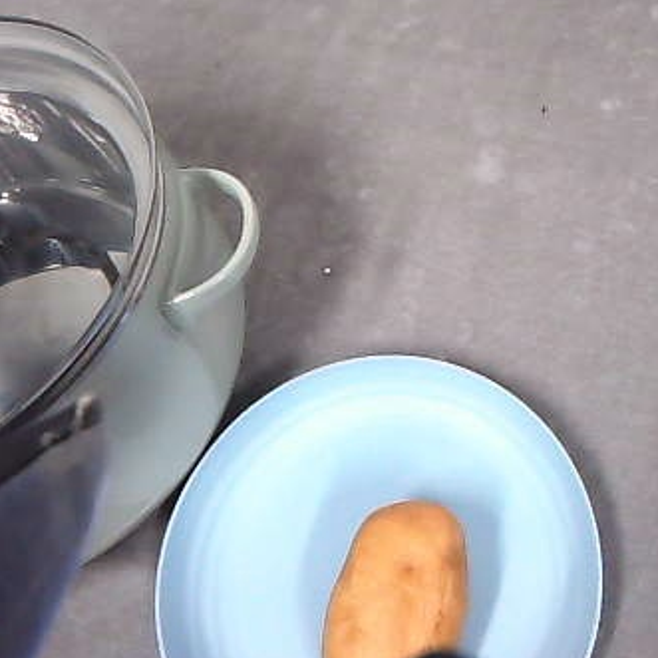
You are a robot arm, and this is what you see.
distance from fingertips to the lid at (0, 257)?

44.4 cm

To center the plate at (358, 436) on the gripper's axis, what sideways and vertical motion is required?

left by 3.3 cm and down by 17.8 cm

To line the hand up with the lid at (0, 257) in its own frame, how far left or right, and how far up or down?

left by 23.8 cm and down by 11.5 cm

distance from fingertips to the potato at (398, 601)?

25.5 cm

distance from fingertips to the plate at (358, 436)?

32.5 cm

